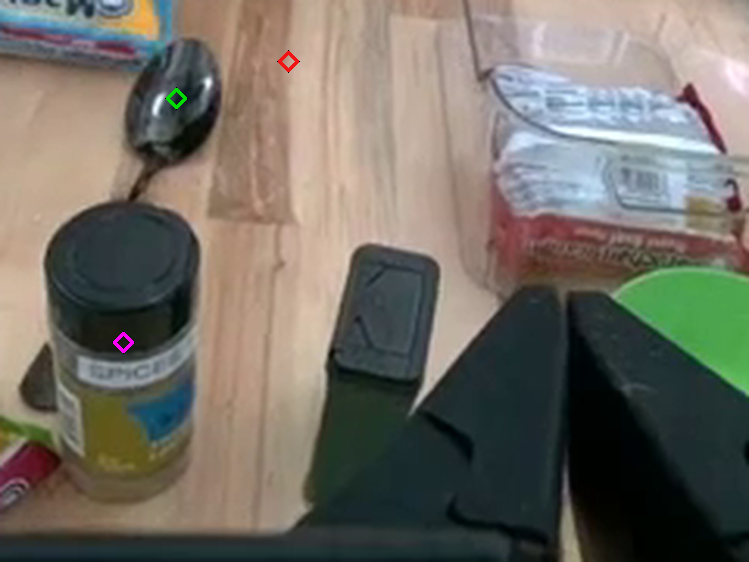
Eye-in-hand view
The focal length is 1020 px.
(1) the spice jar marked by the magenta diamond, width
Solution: 41 millimetres
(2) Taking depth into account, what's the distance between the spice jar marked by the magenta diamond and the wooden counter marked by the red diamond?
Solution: 285 millimetres
